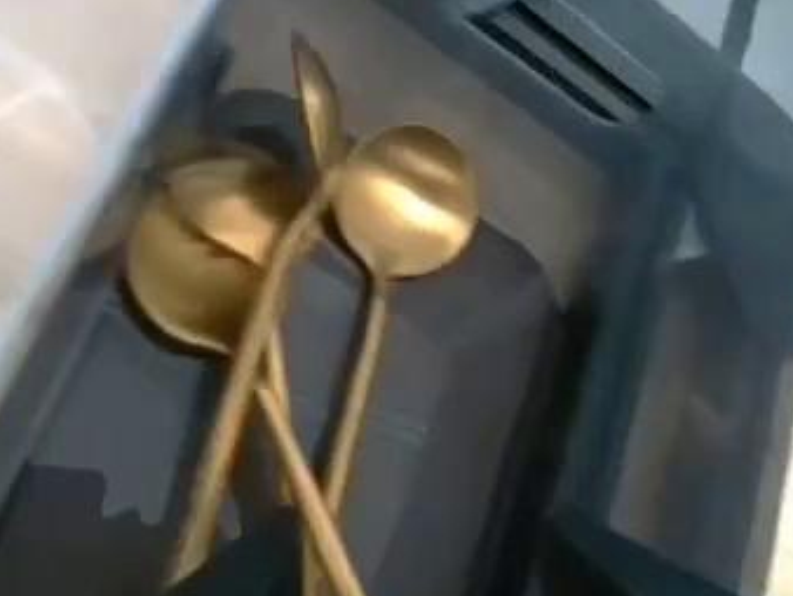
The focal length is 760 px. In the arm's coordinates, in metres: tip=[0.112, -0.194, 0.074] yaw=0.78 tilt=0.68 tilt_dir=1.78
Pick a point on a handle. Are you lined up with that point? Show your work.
Handle: pixel (327, 547)
Spot straight below the gripper: (269, 541)
Gap right in the picture: about 0.005 m
Gap up in the picture: about -0.002 m
Picture right, in the arm's axes = (cos(yaw), sin(yaw)) = (cos(0.78), sin(0.78)) = (0.711, 0.703)
Picture up, in the arm's axes = (-sin(yaw), cos(yaw)) = (-0.703, 0.711)
Move = gap right * picture right + gap up * picture up = 0.005 * (0.711, 0.703) + (-0.002) * (-0.703, 0.711) = (0.005, 0.002) m
Goal = tip + move = (0.112, -0.194) + (0.005, 0.002) = (0.117, -0.192) m
Distance to move = sqrt(0.005^2 + 0.002^2) = 0.005 m
Lined up (within 0.02 m)? 0.005 < 0.02, so yes
